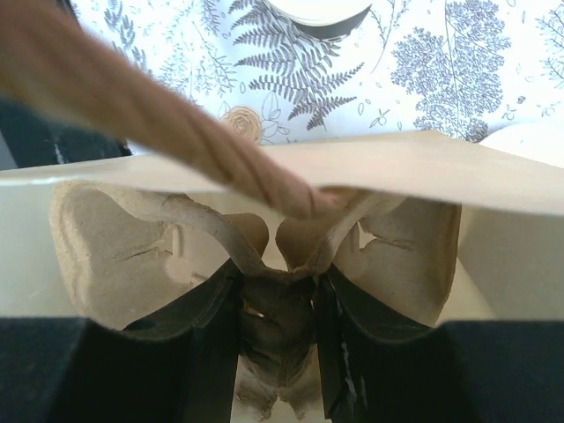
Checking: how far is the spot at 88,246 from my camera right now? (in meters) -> about 0.138 meters
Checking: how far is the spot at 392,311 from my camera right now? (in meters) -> about 0.084 meters
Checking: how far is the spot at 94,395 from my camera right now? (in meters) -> about 0.036 meters
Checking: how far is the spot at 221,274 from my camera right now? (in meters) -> about 0.114 meters
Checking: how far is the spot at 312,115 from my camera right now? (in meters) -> about 0.303 meters
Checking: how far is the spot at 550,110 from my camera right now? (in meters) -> about 0.270 meters
